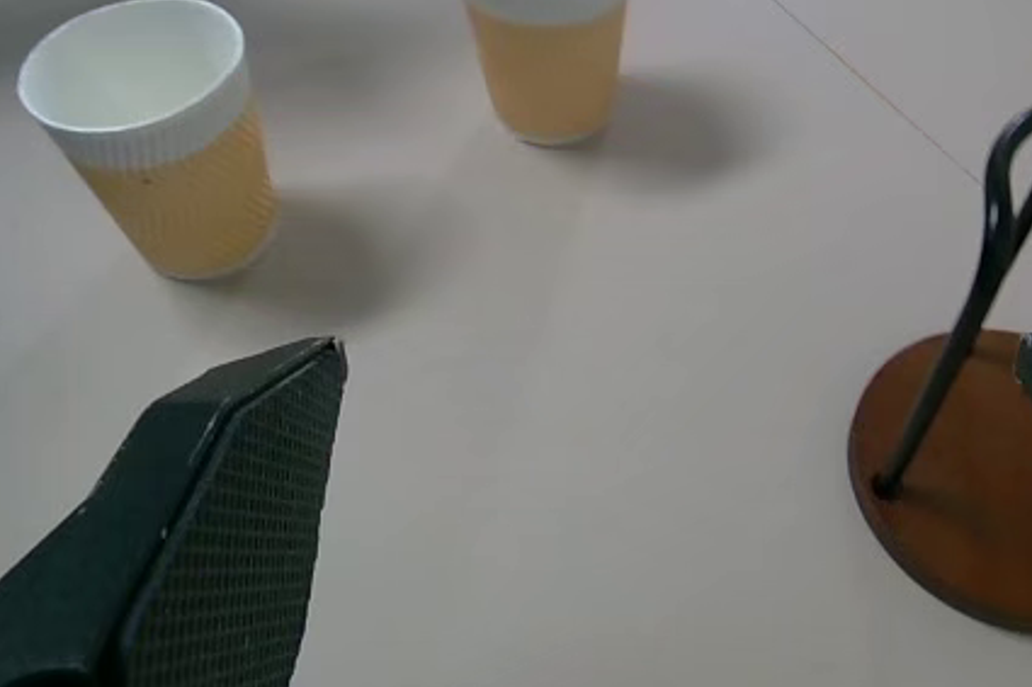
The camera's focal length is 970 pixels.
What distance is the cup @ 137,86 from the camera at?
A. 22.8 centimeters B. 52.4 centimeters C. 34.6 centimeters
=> C.
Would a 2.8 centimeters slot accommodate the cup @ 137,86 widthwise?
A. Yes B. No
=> B.
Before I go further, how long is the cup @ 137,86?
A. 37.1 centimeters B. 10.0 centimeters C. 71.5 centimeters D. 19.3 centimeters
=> B.
